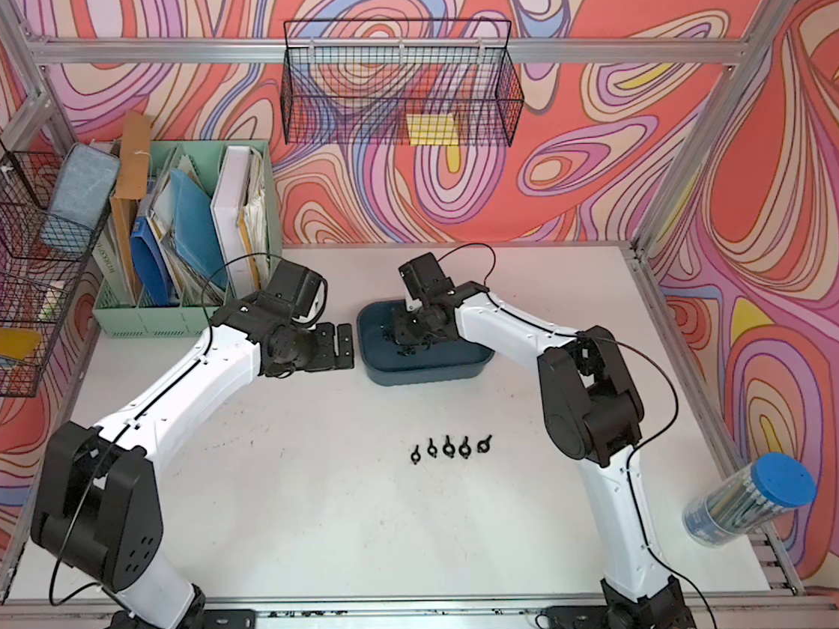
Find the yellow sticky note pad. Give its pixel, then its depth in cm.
(426, 135), 84.5 cm
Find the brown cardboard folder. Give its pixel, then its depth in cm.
(133, 165), 89.9 cm
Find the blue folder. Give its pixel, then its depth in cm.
(197, 242), 97.0 cm
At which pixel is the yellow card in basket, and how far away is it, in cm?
(13, 344), 68.8 cm
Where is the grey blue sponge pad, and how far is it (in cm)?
(91, 174), 82.2 cm
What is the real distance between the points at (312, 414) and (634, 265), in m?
0.795
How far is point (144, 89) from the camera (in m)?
0.980
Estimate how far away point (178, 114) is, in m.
1.019
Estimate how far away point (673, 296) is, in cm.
117.2
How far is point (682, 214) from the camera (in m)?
1.129
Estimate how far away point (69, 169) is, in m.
0.813
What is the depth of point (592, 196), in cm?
117.8
